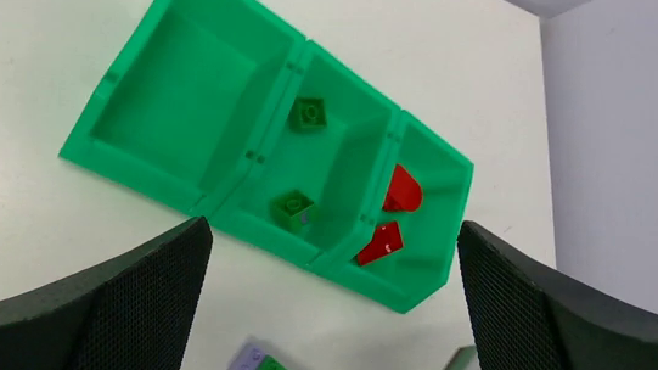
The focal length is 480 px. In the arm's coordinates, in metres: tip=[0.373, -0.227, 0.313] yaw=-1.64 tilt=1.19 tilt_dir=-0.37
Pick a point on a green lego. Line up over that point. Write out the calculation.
Green lego: at (294, 211)
Where the gripper would land: (125, 252)
Offset right in the image ≈ 0.140 m
Offset up in the image ≈ 0.044 m
Image right, in the arm's axes = (cos(yaw), sin(yaw)) = (cos(-1.64), sin(-1.64)) = (-0.069, -0.998)
Image up, in the arm's axes = (-sin(yaw), cos(yaw)) = (0.998, -0.069)
Move = offset right × image right + offset up × image up = 0.140 × (-0.069, -0.998) + 0.044 × (0.998, -0.069) = (0.034, -0.143) m
Goal = tip + move = (0.373, -0.227) + (0.034, -0.143) = (0.407, -0.370) m
Distance to move = √(0.034² + (-0.143)²) = 0.147 m
Already lined up (within 0.02 m)? 0.147 ≥ 0.02, so no
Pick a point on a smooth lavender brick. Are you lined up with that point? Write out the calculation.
Smooth lavender brick: at (251, 356)
Where the gripper would land: (125, 252)
Offset right in the image ≈ 0.111 m
Offset up in the image ≈ -0.087 m
Image right, in the arm's axes = (cos(yaw), sin(yaw)) = (cos(-1.64), sin(-1.64)) = (-0.069, -0.998)
Image up, in the arm's axes = (-sin(yaw), cos(yaw)) = (0.998, -0.069)
Move = offset right × image right + offset up × image up = 0.111 × (-0.069, -0.998) + (-0.087) × (0.998, -0.069) = (-0.094, -0.105) m
Goal = tip + move = (0.373, -0.227) + (-0.094, -0.105) = (0.279, -0.332) m
Distance to move = √((-0.094)² + (-0.105)²) = 0.141 m
Lined up (within 0.02 m)? 0.141 ≥ 0.02, so no
